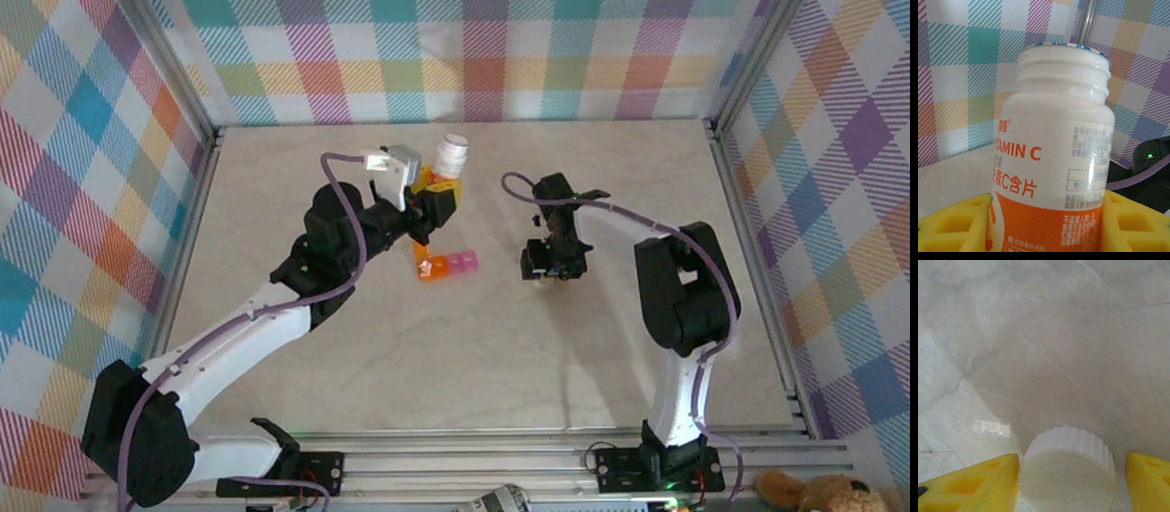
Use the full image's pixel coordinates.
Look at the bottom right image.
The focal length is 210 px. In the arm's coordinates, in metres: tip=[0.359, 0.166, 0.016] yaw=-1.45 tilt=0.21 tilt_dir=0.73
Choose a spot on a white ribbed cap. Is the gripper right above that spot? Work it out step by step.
White ribbed cap: pixel (1067, 470)
Going straight down, the gripper lands at: (1071, 464)
Gap right in the image ≈ 0.000 m
Gap up in the image ≈ 0.006 m, ignoring height (the point only appears below the landing spot because of the viewpoint)
Image right, in the arm's axes = (cos(yaw), sin(yaw)) = (cos(-1.45), sin(-1.45)) = (0.121, -0.993)
Image up, in the arm's axes = (-sin(yaw), cos(yaw)) = (0.993, 0.121)
Move = gap right * image right + gap up * image up = 0.000 * (0.121, -0.993) + 0.006 * (0.993, 0.121) = (0.006, 0.001) m
Target = tip + move = (0.359, 0.166) + (0.006, 0.001) = (0.365, 0.167) m
Length of the move = sqrt(0.006^2 + 0.001^2) = 0.006 m
Lined up (within 0.02 m)? 0.006 < 0.02, so yes
